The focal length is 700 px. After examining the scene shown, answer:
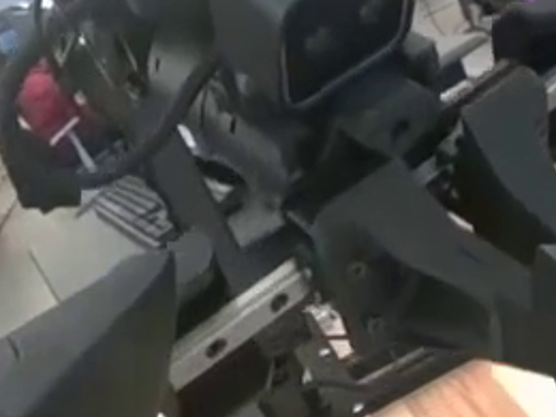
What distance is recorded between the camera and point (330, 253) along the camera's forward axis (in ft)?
0.564

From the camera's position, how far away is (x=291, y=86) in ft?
0.590

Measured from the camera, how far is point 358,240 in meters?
0.172

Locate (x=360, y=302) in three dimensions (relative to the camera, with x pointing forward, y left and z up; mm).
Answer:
(182, -21, -24)

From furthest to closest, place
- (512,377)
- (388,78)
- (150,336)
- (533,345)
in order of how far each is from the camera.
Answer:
(512,377) > (388,78) > (533,345) > (150,336)

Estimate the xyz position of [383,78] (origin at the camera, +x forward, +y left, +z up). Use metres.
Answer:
(0.196, -0.030, 0.037)

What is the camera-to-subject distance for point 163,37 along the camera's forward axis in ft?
0.786

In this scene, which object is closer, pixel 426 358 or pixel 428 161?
pixel 428 161

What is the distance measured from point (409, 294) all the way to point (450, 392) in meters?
0.496

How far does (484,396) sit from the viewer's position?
24.29 inches

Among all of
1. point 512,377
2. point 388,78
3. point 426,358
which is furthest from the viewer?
point 426,358

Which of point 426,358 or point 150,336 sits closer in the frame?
point 150,336

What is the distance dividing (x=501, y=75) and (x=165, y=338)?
147 mm

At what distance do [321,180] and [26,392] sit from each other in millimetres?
133

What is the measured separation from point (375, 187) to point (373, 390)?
1.729 feet

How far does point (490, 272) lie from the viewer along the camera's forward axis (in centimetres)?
16.5

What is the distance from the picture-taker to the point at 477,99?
18.5 centimetres

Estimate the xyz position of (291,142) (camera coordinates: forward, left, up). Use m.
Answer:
(0.191, -0.004, 0.018)

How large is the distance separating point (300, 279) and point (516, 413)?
0.462 meters

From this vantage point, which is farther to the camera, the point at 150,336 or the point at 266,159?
the point at 266,159

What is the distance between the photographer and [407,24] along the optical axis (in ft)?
0.634

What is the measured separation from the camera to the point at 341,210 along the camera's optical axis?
16.9 centimetres
